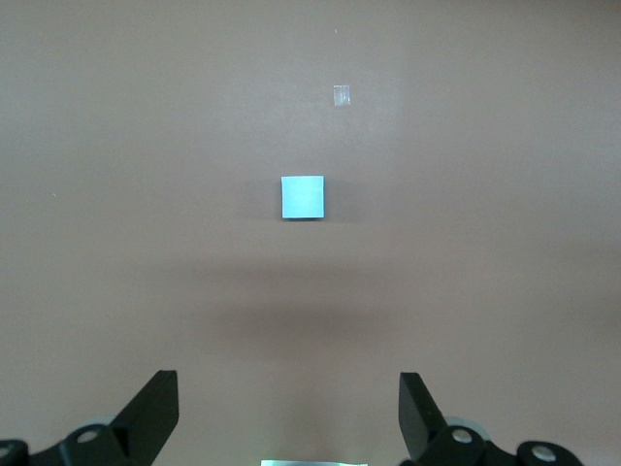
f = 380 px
[INFO] wrist-cam vertical offset from the gripper axis to the light blue block at [303, 191]: up by 0.095 metres
[INFO] the light blue block at [303, 191] offset from the jaw tips along pointing direction: 0.407 metres
